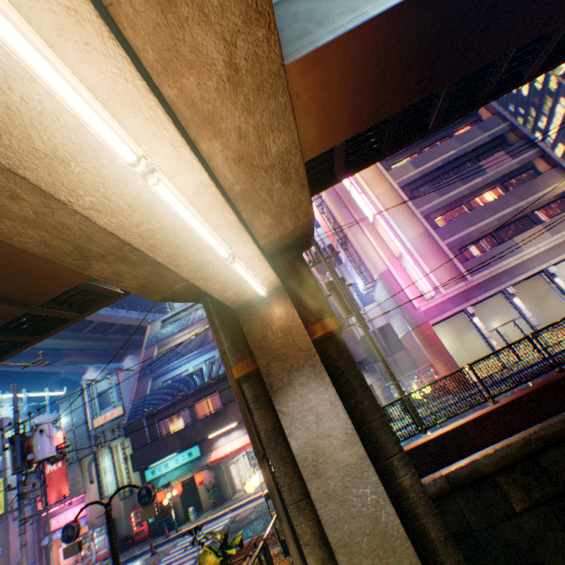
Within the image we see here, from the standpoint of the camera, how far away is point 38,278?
5.82 metres

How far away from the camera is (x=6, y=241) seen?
3.88 meters

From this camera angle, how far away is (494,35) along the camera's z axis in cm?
546

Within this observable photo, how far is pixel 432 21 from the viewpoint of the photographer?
4676 millimetres

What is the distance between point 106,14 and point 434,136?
29.2 metres

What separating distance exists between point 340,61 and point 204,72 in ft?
8.63

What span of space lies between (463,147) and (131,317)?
47.6m

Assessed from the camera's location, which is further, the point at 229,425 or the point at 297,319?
the point at 229,425

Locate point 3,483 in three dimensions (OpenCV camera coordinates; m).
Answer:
(-21.86, 15.76, 22.17)

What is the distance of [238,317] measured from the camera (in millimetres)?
8195

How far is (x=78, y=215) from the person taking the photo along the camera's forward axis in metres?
4.01

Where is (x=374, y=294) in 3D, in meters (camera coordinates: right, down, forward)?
(8.02, 1.04, 24.55)

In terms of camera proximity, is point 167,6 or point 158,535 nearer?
point 167,6

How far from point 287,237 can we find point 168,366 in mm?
20589

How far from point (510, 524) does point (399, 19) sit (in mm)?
11559

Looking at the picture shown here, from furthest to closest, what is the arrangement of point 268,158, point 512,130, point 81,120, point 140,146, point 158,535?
point 512,130, point 158,535, point 268,158, point 140,146, point 81,120

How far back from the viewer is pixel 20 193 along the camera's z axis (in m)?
3.43

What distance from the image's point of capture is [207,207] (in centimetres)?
407

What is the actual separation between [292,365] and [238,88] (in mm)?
5833

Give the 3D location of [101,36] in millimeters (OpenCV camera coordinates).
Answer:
(-1351, -1831, 2104)

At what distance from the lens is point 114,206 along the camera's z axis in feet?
11.1

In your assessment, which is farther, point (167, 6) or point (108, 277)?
point (108, 277)

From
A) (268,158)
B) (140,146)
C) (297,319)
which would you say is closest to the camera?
(140,146)
